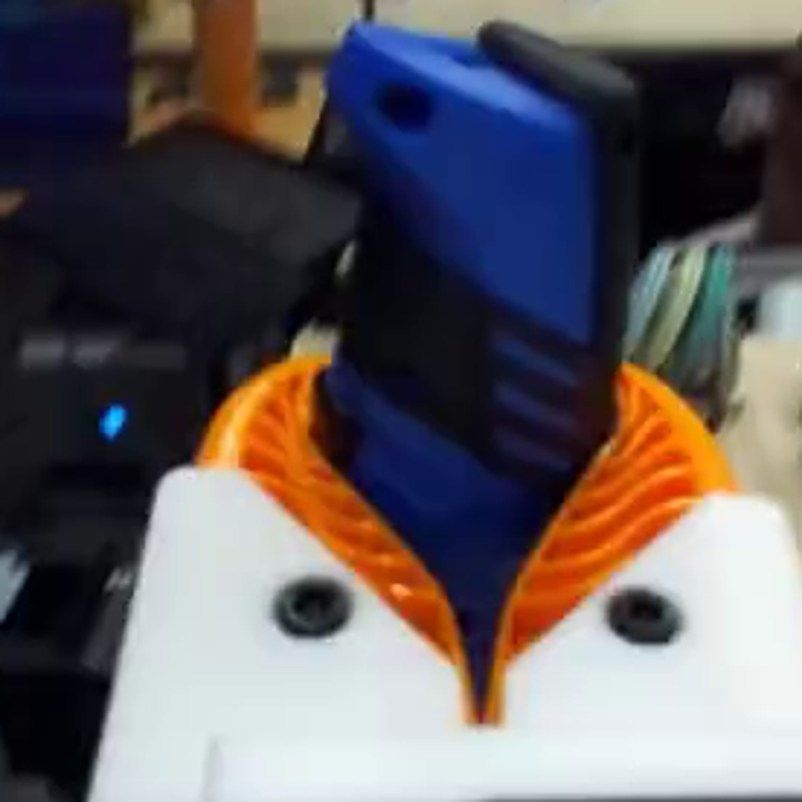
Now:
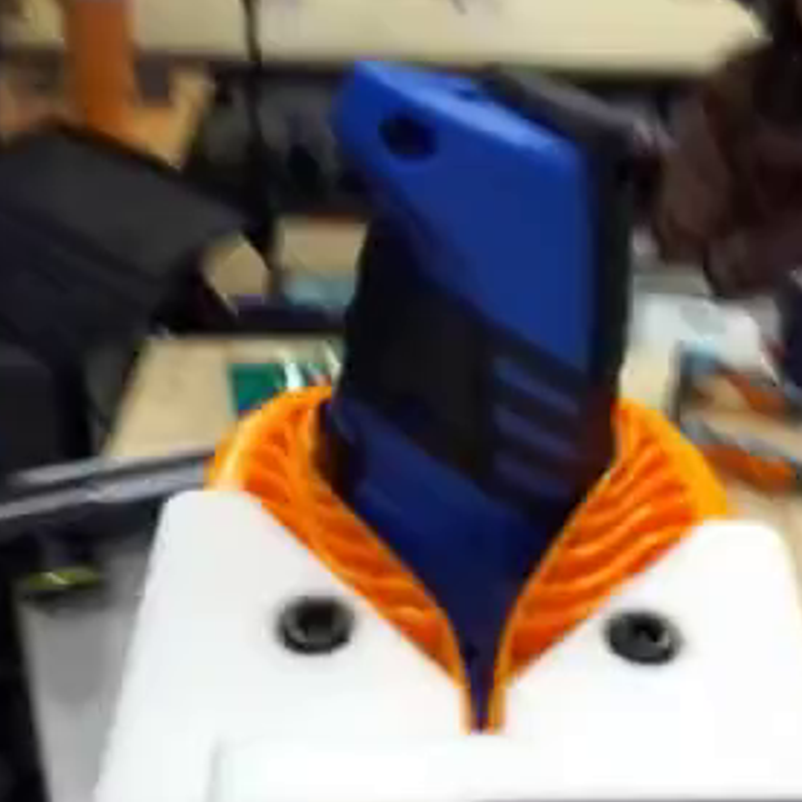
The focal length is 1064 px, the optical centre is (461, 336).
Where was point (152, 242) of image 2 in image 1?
[280, 232]
